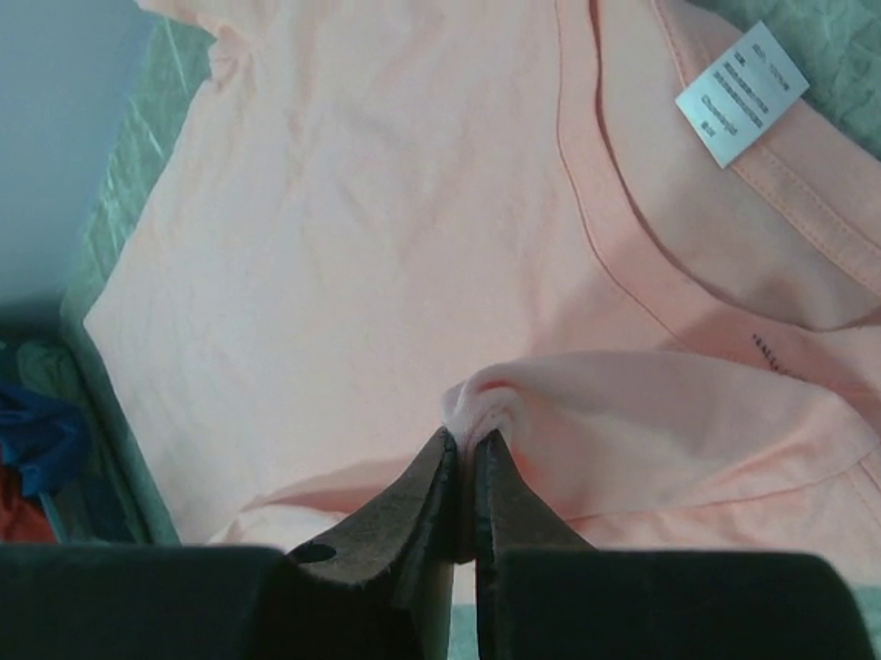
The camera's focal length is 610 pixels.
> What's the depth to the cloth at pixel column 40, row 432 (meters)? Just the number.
0.60
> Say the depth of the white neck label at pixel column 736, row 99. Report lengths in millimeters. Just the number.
182
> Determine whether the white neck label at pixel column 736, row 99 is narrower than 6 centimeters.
Yes
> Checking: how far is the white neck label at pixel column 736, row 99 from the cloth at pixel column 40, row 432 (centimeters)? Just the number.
68
